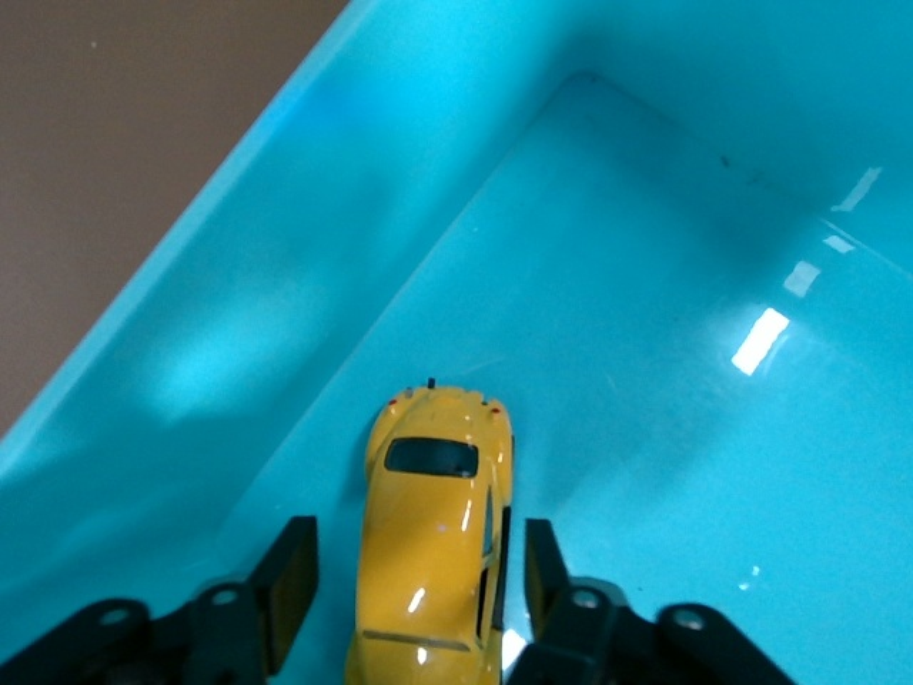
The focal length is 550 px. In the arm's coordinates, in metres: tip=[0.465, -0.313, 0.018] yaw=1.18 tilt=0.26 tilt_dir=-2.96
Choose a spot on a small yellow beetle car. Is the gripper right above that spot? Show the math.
Small yellow beetle car: at (431, 543)
Where the gripper would land: (423, 545)
Offset right in the image ~ 0.006 m
Offset up in the image ~ 0.005 m
Image right, in the arm's axes = (cos(yaw), sin(yaw)) = (cos(1.18), sin(1.18)) = (0.381, 0.925)
Image up, in the arm's axes = (-sin(yaw), cos(yaw)) = (-0.925, 0.381)
Move = offset right * image right + offset up * image up = 0.006 * (0.381, 0.925) + 0.005 * (-0.925, 0.381) = (-0.002, 0.007) m
Goal = tip + move = (0.465, -0.313) + (-0.002, 0.007) = (0.463, -0.306) m
Length of the move = sqrt((-0.002)**2 + 0.007**2) = 0.007 m
Lined up (within 0.02 m)? 0.007 < 0.02, so yes
